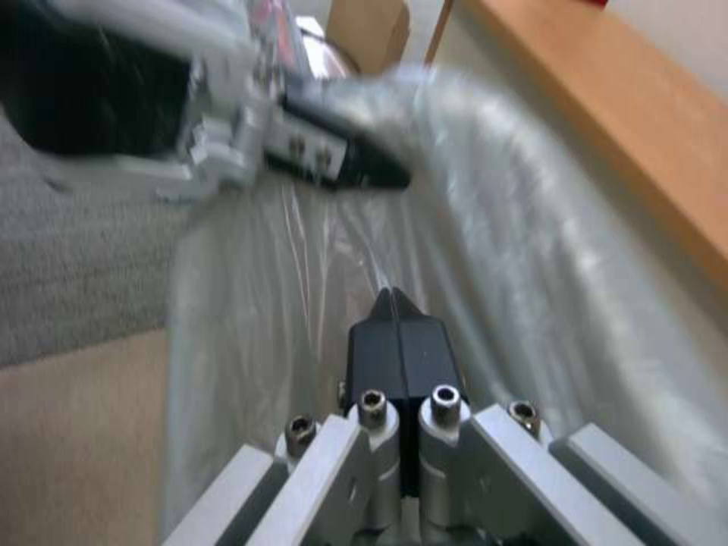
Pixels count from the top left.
Question: How far does the spot at 644,246 sit from the spot at 29,344, in inches? Number only.
Answer: 25.5

Question: is the spot at 644,246 closer than 5 inches to the camera
Answer: No.

Question: Is the spot at 29,344 more in the foreground than the spot at 651,85?
Answer: No.

Question: Quick one: depth of the spot at 709,315, in inches? Number only.
Answer: 9.4

